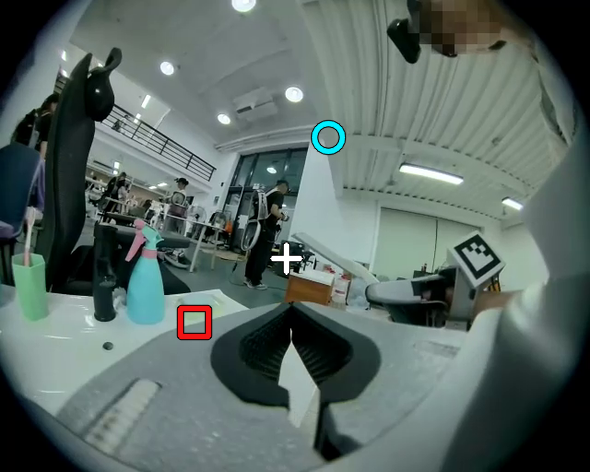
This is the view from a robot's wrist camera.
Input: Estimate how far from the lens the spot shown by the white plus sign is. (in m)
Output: 3.18 m, roughly.
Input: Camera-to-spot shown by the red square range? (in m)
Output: It's about 0.25 m away.
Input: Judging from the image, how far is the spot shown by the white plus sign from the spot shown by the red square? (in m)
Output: My estimate is 2.96 m.
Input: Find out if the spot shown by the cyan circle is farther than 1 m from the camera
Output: yes
